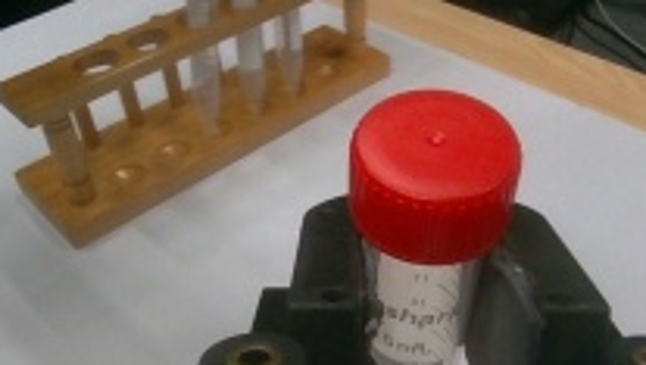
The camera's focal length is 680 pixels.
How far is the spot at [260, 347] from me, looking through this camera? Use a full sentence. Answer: The spot at [260, 347] sits 6.8 cm from the camera.
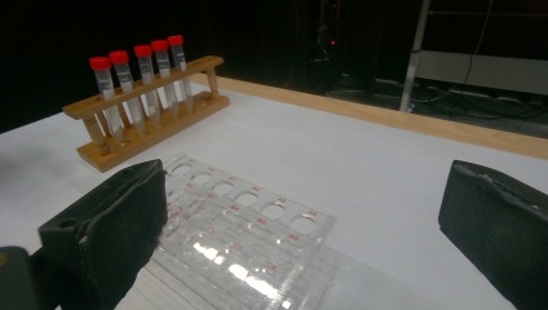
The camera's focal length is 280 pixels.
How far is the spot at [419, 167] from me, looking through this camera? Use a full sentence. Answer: The spot at [419, 167] sits 33.5 cm from the camera.
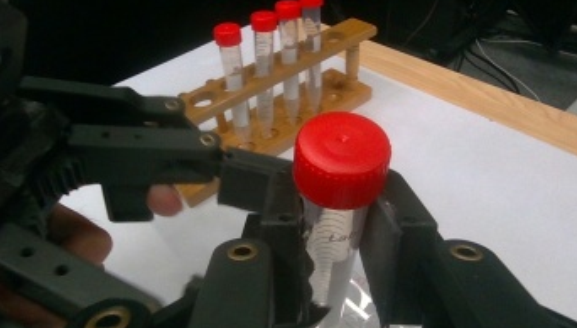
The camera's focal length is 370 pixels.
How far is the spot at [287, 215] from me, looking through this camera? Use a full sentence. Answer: The spot at [287, 215] sits 6.5 cm from the camera.
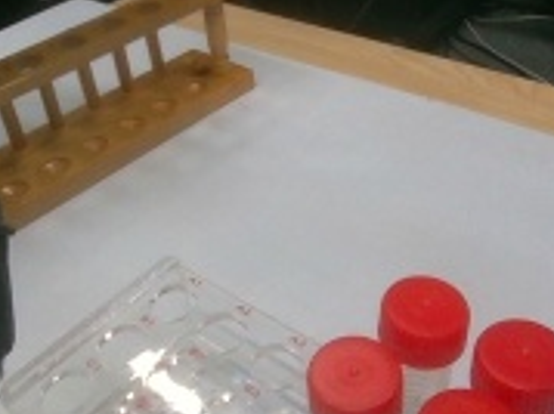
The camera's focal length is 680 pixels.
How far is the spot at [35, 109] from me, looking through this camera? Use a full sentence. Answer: The spot at [35, 109] sits 50.2 cm from the camera.
